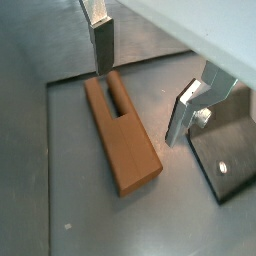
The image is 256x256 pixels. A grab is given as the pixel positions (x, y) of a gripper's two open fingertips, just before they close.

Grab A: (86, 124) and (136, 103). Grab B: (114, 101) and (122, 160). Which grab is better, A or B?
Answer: A

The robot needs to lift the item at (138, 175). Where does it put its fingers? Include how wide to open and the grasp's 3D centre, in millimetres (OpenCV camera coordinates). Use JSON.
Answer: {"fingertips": [[92, 140], [141, 116]], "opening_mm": 83, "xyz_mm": [-11, -1, 242]}

